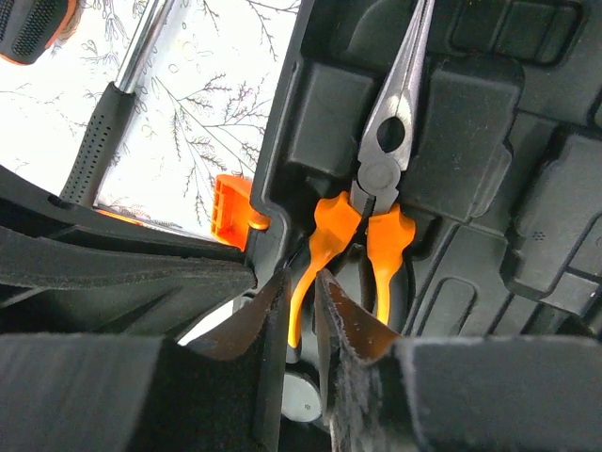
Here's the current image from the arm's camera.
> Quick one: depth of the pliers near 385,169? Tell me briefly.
About 0.132 m from the camera.
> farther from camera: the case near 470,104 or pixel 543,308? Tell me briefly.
Pixel 543,308 sits farther back.
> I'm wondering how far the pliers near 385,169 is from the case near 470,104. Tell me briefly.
Best guess: 0.034 m.
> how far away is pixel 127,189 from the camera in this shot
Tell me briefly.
Looks like 0.234 m.
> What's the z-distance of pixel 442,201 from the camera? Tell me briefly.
Estimated at 0.132 m.
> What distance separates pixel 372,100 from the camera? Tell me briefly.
Looks like 0.132 m.
